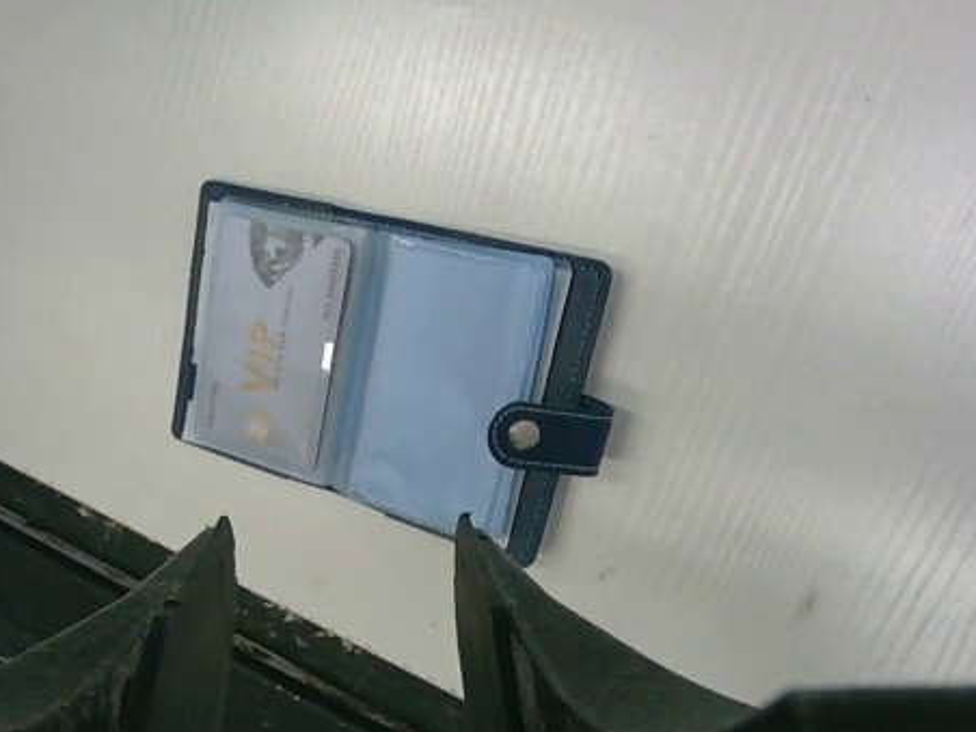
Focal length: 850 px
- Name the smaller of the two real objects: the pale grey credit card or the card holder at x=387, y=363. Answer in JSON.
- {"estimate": "pale grey credit card"}
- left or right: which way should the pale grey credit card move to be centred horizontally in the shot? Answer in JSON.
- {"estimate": "right"}
